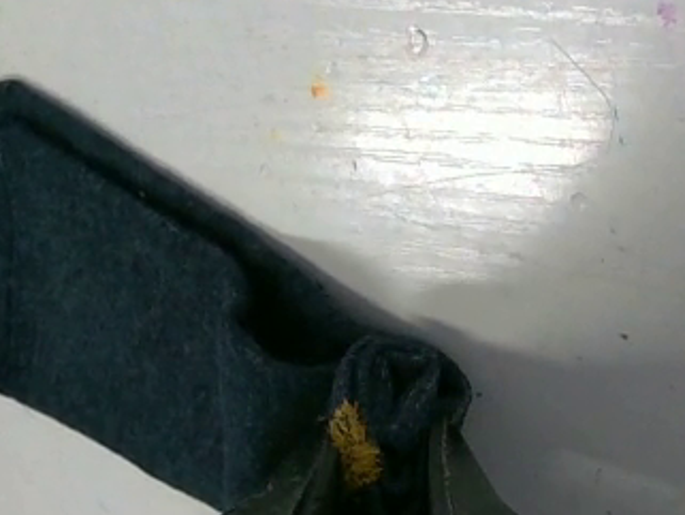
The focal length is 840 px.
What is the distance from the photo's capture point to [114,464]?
0.234 metres

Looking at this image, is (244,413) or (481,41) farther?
(244,413)

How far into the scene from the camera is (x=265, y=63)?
14.7 cm

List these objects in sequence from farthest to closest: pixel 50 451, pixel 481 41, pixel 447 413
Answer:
pixel 50 451
pixel 447 413
pixel 481 41

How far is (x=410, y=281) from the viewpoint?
5.85 inches

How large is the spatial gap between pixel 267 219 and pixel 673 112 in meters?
0.078

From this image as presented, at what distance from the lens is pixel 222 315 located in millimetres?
170

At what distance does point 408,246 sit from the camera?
0.479 ft

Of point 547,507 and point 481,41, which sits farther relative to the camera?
point 547,507

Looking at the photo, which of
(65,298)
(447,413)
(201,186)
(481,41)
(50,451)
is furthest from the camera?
(50,451)

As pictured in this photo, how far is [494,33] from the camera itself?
122mm

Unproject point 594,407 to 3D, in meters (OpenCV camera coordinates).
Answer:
(0.043, 0.025, 0.138)

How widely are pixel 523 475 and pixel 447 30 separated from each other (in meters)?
0.081

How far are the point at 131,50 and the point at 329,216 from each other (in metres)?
0.049

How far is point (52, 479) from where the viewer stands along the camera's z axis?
25.8cm

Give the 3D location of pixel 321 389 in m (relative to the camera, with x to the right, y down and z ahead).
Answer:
(-0.004, 0.025, 0.157)

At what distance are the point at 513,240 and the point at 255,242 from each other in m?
0.053

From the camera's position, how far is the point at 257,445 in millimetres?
167

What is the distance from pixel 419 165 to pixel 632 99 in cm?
3.7

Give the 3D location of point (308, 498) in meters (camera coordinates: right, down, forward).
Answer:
(-0.004, 0.030, 0.104)

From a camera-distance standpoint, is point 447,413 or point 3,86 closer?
point 447,413

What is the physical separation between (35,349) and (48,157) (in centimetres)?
5.6

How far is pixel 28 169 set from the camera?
0.187 m
